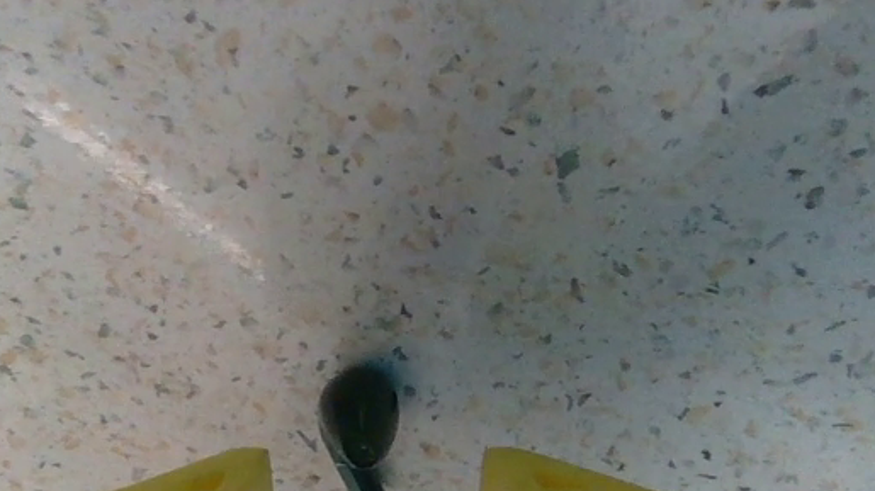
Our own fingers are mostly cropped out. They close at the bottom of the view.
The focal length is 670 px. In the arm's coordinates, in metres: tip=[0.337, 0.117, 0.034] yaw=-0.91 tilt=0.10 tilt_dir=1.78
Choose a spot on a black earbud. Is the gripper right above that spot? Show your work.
Black earbud: pixel (357, 420)
Spot straight below the gripper: (381, 415)
Gap right in the image ≈ -0.004 m
Gap up in the image ≈ -0.001 m
Image right, in the arm's axes = (cos(yaw), sin(yaw)) = (cos(-0.91), sin(-0.91)) = (0.614, -0.790)
Image up, in the arm's axes = (-sin(yaw), cos(yaw)) = (0.790, 0.614)
Move = gap right × image right + gap up × image up = -0.004 × (0.614, -0.790) + (-0.001) × (0.790, 0.614) = (-0.003, 0.003) m
Target = tip + move = (0.337, 0.117) + (-0.003, 0.003) = (0.334, 0.120) m
Length of the move = √((-0.003)² + 0.003²) = 0.004 m
Lined up (within 0.02 m)? 0.004 < 0.02, so yes
